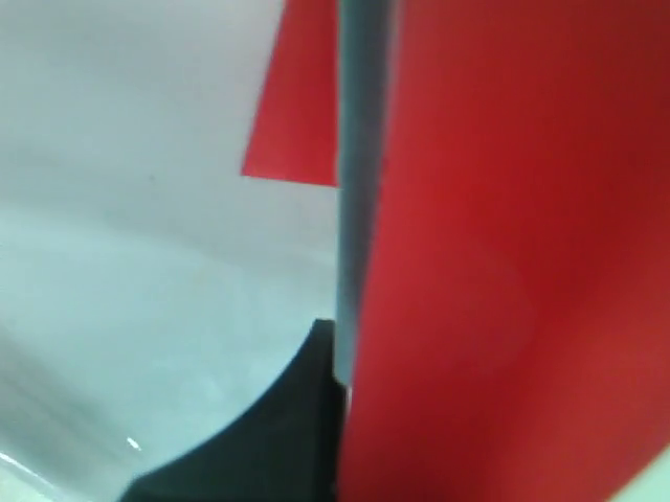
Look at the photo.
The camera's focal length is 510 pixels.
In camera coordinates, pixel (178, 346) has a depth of 0.137 meters.
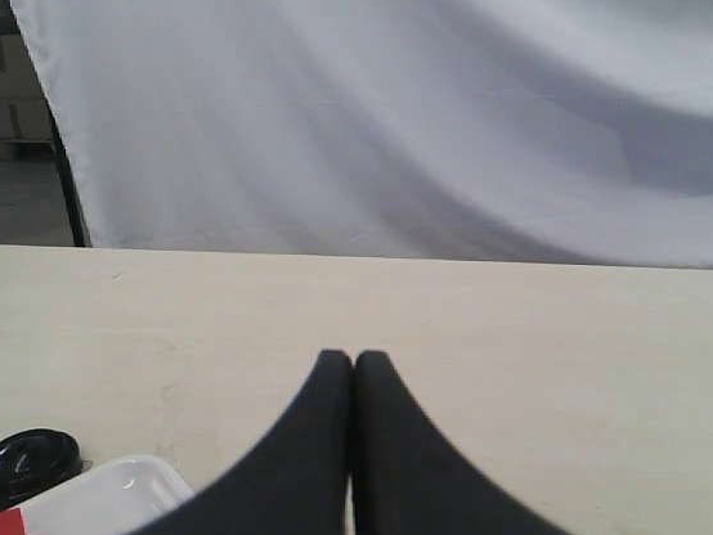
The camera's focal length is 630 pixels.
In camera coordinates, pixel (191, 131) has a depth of 1.146 meters.
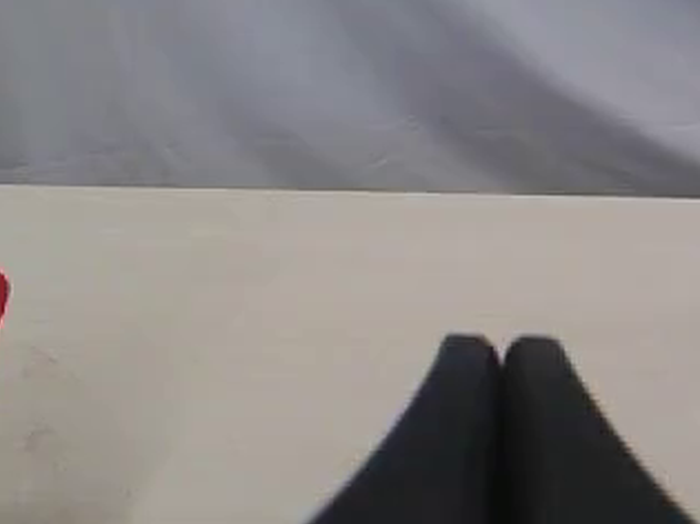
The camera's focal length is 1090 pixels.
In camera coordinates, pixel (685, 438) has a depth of 0.476 meters.
